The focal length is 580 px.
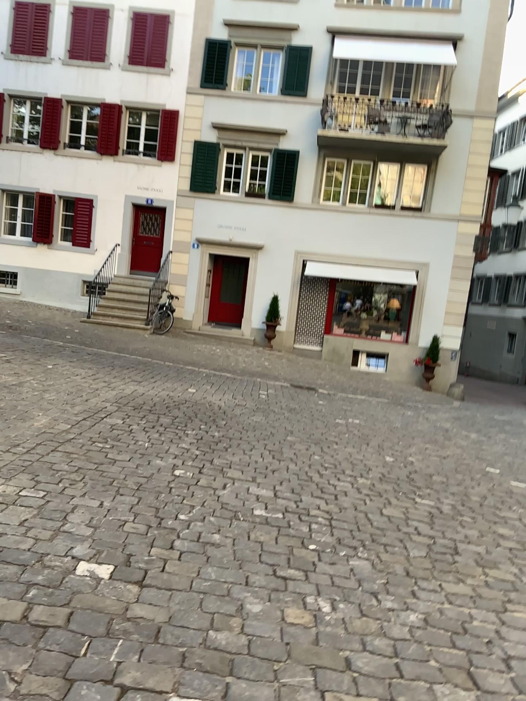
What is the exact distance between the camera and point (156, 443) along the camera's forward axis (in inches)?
188

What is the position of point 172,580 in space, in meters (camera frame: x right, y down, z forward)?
(-0.39, 1.05, 2.57)

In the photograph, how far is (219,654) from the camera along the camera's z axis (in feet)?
6.88

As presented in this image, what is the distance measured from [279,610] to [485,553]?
1.65m

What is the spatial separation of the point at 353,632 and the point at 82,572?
46.2 inches

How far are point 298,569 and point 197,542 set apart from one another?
21.3 inches

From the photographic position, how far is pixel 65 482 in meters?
3.58

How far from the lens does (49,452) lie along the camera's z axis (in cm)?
414

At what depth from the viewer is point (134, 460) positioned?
425 centimetres

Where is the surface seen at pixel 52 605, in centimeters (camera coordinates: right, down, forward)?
(-81, 101, 224)

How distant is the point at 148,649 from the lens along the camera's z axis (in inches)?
81.4

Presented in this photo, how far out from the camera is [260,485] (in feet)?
13.6

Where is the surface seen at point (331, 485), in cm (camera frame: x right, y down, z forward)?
(53, 108, 442)

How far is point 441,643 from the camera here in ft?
7.97

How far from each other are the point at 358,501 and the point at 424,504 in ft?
1.82

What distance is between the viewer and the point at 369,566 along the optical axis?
120 inches
